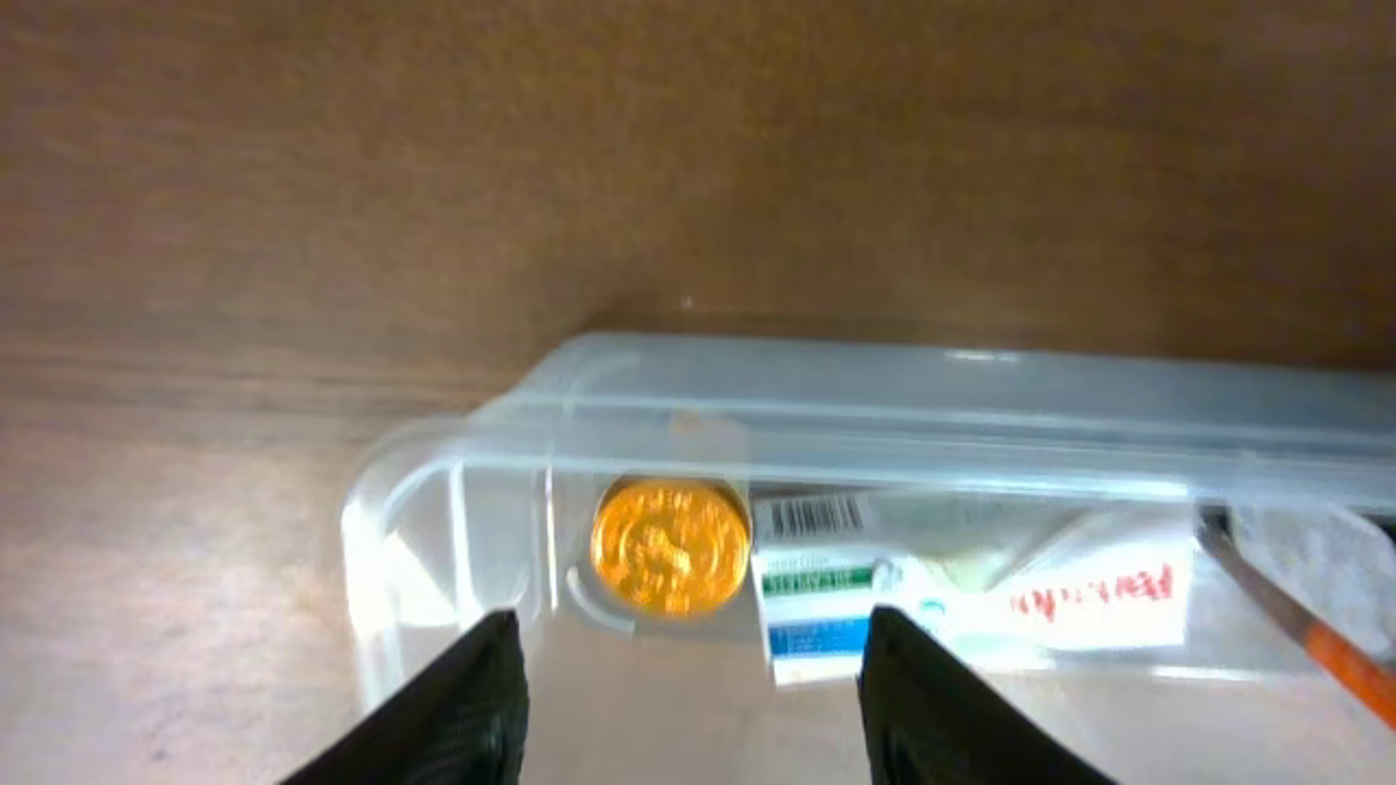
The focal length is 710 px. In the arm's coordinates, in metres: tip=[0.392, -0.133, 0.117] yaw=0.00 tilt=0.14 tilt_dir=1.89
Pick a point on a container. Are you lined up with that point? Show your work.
Container: pixel (788, 417)
Where the gripper would land: (716, 373)
Gap right in the picture ≈ 0.023 m
Gap up in the picture ≈ -0.014 m
Picture right, in the arm's axes = (cos(yaw), sin(yaw)) = (cos(0.00), sin(0.00)) = (1.000, 0.000)
Picture up, in the arm's axes = (-sin(yaw), cos(yaw)) = (0.000, 1.000)
Move = gap right × picture right + gap up × picture up = 0.023 × (1.000, 0.000) + (-0.014) × (0.000, 1.000) = (0.023, -0.014) m
Goal = tip + move = (0.392, -0.133) + (0.023, -0.014) = (0.415, -0.147) m
Length of the move = √(0.023² + (-0.014)²) = 0.027 m
Lined up (within 0.02 m)? 0.027 ≥ 0.02, so no
